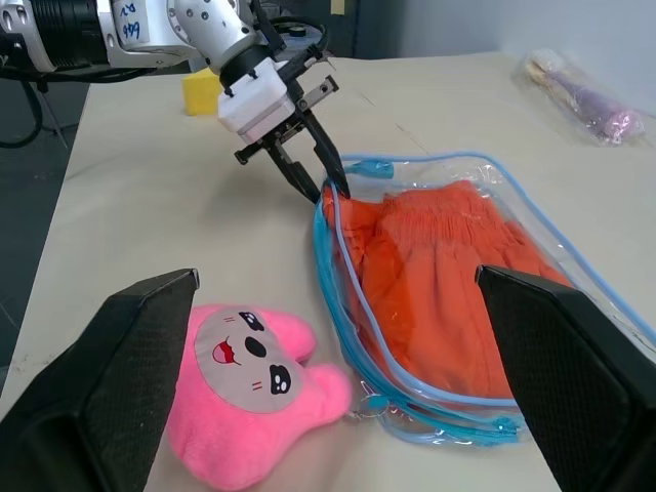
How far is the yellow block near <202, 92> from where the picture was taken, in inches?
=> Maybe 20.0 inches.
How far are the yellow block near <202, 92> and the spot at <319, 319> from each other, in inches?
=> My estimate is 14.4 inches.
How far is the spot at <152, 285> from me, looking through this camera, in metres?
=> Approximately 0.082 metres.
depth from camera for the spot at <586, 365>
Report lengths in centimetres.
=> Roughly 6.2 centimetres.
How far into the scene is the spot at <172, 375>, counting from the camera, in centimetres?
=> Estimated at 8.4 centimetres.
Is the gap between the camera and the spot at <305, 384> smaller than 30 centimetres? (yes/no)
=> yes
